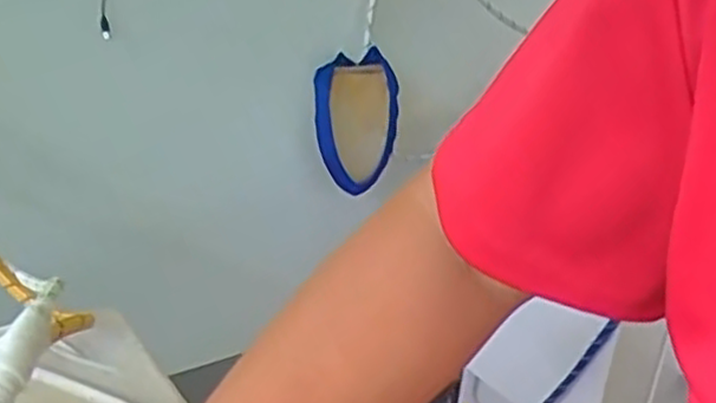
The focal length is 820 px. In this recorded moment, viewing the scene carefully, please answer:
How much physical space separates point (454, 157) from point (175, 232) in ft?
3.793

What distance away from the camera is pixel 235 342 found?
67.70 inches

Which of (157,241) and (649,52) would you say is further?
(157,241)

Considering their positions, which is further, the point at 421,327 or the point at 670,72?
the point at 421,327

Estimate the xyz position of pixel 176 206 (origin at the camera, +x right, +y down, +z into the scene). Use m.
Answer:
(-0.310, 0.009, 1.420)

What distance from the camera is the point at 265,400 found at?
15.03 inches

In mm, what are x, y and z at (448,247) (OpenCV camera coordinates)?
(43, 22, 383)

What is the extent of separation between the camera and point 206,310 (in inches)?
64.63

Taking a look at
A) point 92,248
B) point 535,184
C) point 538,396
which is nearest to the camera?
point 535,184

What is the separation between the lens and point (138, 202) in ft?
4.441

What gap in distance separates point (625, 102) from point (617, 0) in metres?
0.036

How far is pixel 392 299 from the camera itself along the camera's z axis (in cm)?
38.1

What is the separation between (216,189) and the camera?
1481 mm

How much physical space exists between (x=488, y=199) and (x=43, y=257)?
3.793 feet

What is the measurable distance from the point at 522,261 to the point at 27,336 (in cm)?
34.3

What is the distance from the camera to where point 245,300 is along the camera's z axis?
5.597 ft

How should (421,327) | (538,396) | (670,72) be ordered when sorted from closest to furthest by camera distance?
(670,72)
(421,327)
(538,396)

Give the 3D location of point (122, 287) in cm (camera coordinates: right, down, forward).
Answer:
(-41.6, 15.3, 146.5)

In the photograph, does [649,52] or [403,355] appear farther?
[403,355]

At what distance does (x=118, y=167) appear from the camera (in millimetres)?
1274

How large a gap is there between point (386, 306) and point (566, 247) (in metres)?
0.089

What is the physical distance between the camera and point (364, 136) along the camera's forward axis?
50.86 inches

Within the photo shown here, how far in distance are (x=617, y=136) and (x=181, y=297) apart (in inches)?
53.53
